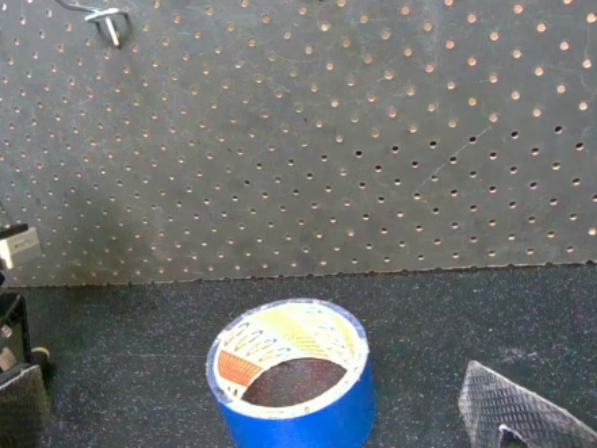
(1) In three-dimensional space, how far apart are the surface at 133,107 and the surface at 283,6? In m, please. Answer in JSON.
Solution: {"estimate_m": 0.14}
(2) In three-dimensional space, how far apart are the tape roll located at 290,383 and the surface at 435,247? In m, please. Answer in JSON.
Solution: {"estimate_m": 0.16}
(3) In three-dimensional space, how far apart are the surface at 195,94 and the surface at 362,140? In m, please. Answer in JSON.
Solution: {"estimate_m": 0.13}
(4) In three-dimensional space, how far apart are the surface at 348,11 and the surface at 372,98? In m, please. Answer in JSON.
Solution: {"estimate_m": 0.06}
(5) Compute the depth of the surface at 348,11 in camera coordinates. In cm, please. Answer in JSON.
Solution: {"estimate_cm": 30}
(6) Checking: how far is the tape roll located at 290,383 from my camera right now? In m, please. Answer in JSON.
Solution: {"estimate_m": 0.29}
